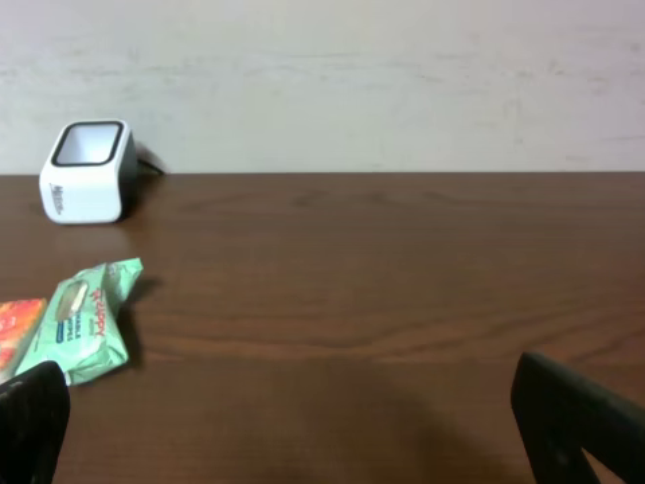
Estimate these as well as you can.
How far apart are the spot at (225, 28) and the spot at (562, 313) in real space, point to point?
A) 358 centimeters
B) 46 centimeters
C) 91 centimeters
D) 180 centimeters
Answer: B
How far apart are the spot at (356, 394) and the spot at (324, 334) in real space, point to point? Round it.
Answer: 6 centimeters
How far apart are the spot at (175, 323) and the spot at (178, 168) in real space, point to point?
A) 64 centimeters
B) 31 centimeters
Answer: B
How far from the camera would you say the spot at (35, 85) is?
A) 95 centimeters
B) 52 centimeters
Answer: B
